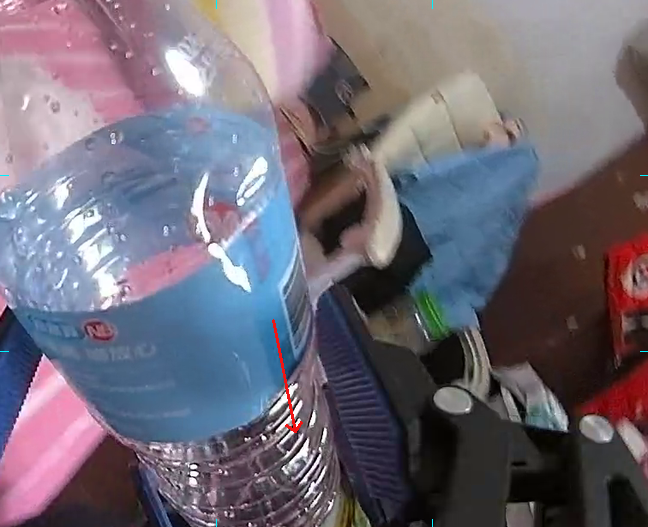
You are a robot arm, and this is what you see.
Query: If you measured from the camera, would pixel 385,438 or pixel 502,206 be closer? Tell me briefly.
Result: Pixel 385,438 is the nearer one.
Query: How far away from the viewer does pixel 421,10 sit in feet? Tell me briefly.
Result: Roughly 5.8 feet.
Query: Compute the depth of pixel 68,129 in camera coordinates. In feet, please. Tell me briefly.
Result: Somewhere near 0.2 feet.
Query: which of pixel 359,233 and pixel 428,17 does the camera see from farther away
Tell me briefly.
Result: Pixel 428,17.
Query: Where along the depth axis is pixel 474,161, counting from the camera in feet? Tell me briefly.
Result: Looks like 4.5 feet.
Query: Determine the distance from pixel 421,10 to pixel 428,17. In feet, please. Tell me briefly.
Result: That's roughly 0.1 feet.
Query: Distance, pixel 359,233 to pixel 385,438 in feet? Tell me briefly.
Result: Roughly 3.0 feet in a straight line.
